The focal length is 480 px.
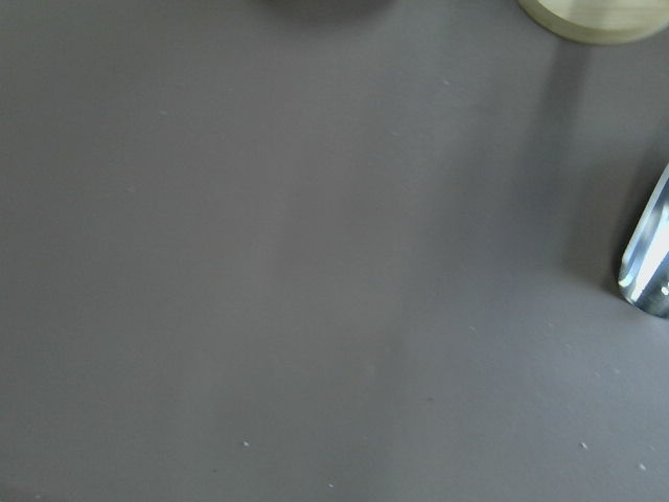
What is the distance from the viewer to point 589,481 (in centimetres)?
32.0

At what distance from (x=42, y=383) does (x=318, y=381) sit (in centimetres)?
20.4

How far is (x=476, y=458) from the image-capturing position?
32.7 centimetres

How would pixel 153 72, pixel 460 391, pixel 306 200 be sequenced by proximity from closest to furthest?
1. pixel 460 391
2. pixel 306 200
3. pixel 153 72

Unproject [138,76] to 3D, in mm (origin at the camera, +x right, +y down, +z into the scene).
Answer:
(-160, -140, 393)

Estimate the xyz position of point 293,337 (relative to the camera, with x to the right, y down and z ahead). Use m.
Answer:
(-0.031, 0.063, 0.349)

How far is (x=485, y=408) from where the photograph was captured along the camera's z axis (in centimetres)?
33.2

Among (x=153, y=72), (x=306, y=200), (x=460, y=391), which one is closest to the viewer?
(x=460, y=391)

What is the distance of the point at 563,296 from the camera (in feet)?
1.119

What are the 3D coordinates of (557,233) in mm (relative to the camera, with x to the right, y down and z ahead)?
(160, -11, 349)

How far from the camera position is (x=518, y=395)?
1.089 ft

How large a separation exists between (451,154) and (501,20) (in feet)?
0.387

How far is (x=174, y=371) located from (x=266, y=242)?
115 mm

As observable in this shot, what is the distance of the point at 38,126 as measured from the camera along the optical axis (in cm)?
39.1

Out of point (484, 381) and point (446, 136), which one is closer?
point (484, 381)

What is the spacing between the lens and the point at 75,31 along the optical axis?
404mm

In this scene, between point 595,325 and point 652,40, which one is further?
point 652,40

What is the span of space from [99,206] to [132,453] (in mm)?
185

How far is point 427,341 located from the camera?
34.2 cm

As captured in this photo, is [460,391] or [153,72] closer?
[460,391]

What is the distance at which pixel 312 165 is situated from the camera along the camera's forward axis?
0.370 meters

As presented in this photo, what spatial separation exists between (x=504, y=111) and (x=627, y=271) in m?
0.144

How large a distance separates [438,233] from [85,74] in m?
0.313
